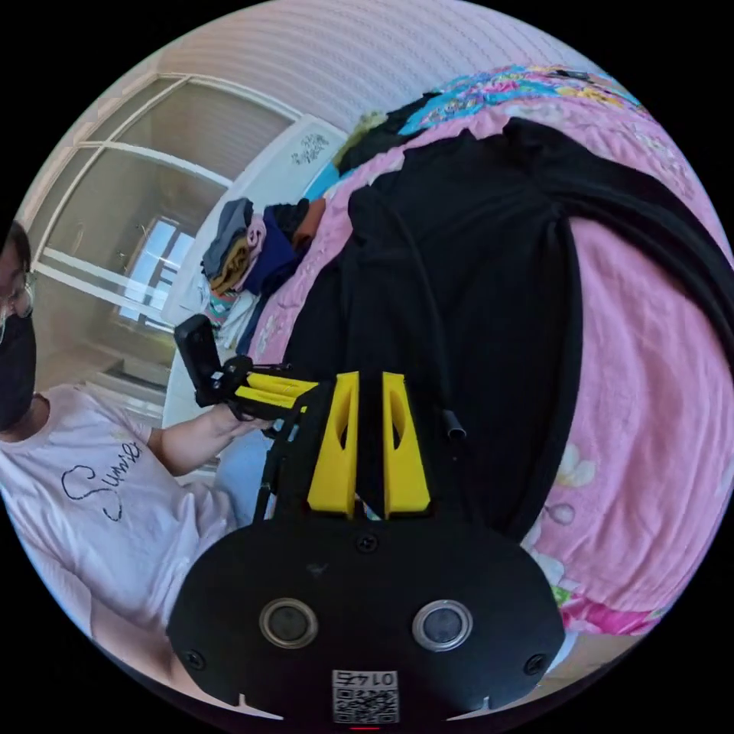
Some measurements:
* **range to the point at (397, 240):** 26 centimeters
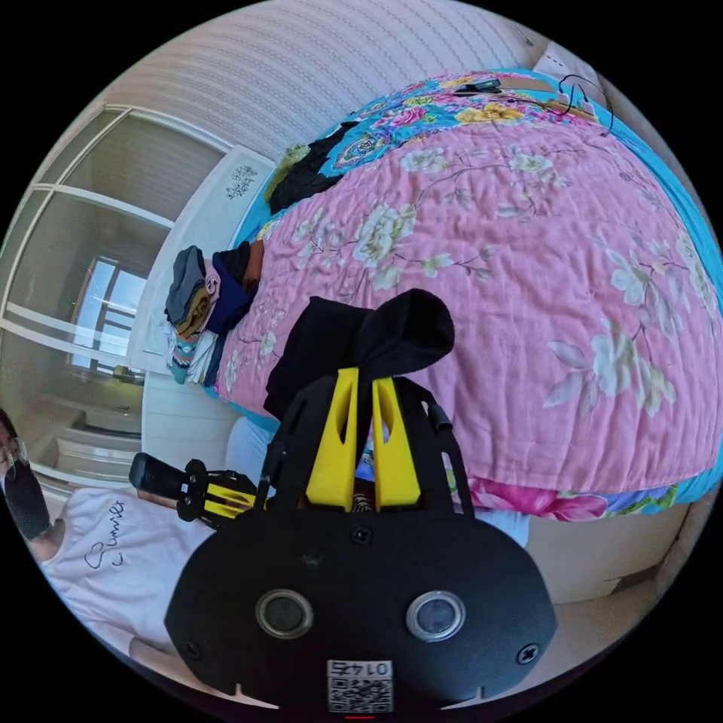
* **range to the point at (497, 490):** 22 centimeters
